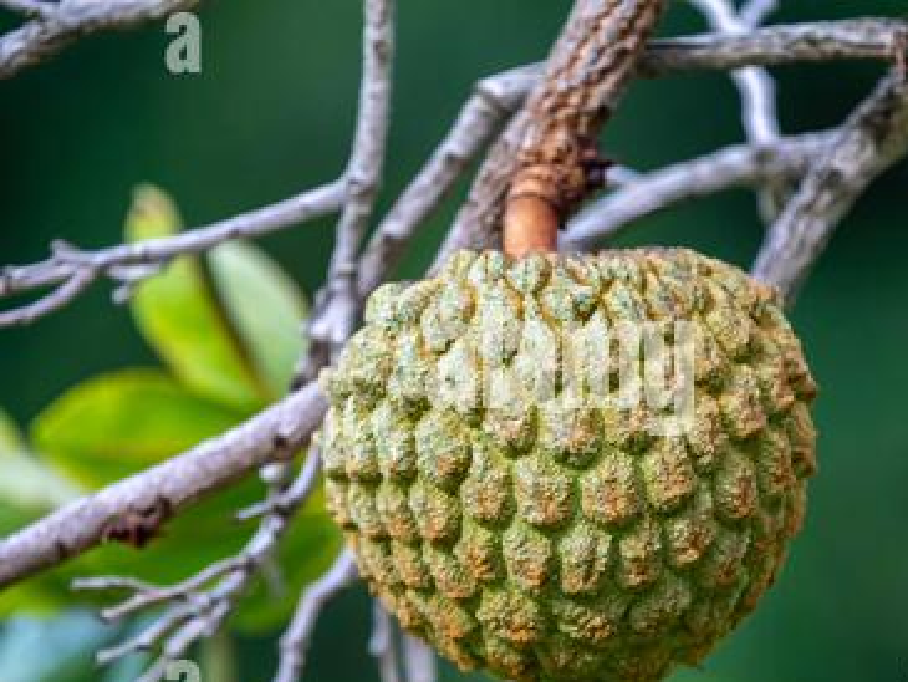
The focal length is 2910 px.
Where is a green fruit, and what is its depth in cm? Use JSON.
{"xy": [575, 464], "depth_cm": 58.5}
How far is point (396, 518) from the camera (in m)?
0.60
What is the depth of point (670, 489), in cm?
58.8
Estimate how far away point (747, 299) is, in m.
0.61
